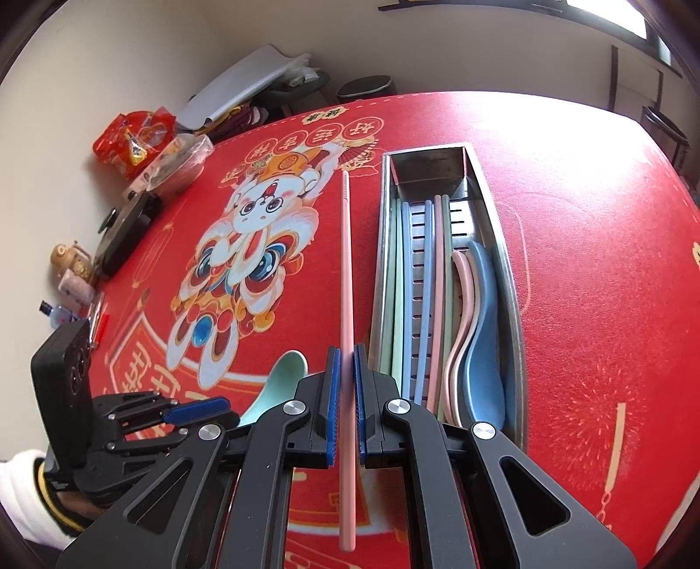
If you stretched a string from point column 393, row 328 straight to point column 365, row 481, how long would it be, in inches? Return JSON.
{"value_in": 4.6}
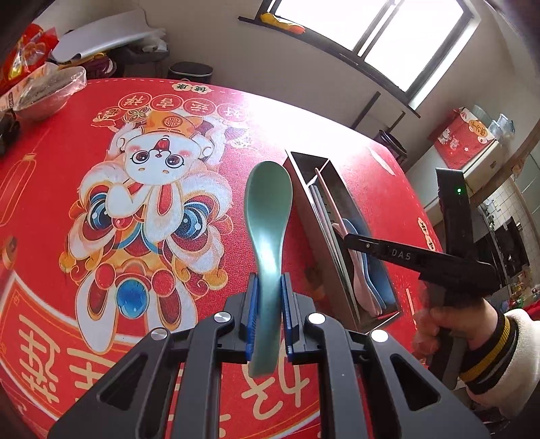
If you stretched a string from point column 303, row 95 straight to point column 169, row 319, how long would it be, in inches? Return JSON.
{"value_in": 54.1}
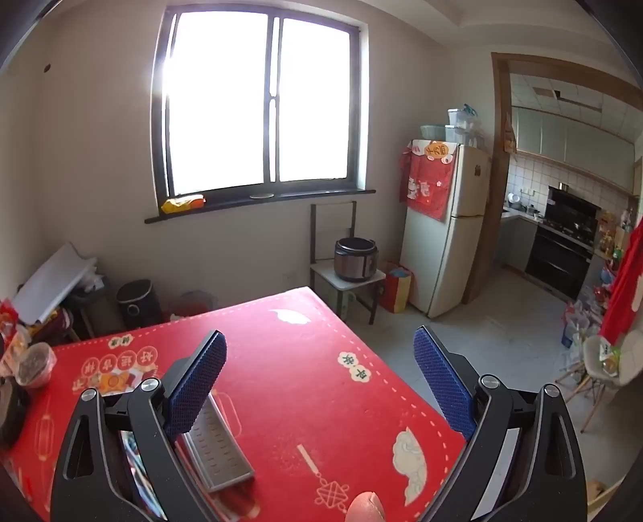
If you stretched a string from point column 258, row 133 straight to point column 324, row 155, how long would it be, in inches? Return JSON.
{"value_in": 20.5}
